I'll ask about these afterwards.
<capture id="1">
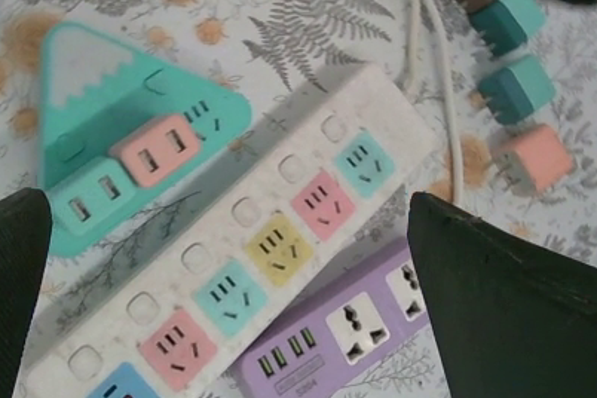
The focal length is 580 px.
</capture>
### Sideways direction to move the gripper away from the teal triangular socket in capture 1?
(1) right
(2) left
1

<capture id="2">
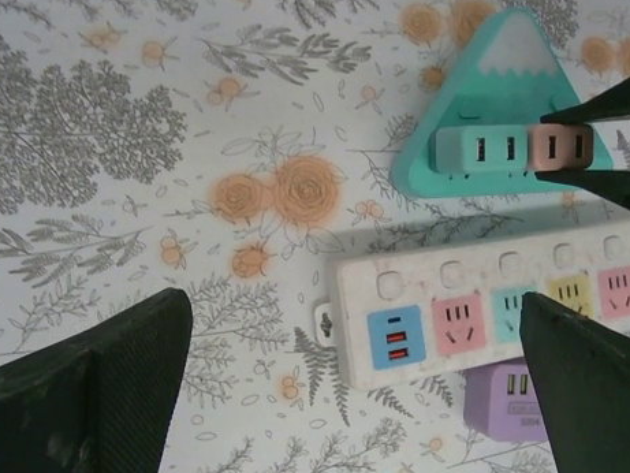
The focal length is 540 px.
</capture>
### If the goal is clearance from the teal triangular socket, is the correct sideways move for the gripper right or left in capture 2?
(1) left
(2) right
1

